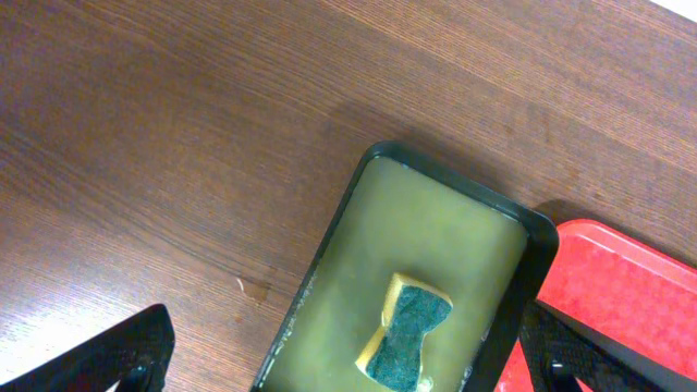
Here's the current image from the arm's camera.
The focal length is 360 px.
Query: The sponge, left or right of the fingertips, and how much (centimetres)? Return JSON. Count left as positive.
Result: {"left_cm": -5.9}
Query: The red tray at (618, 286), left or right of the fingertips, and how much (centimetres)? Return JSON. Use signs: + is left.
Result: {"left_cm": -26.5}
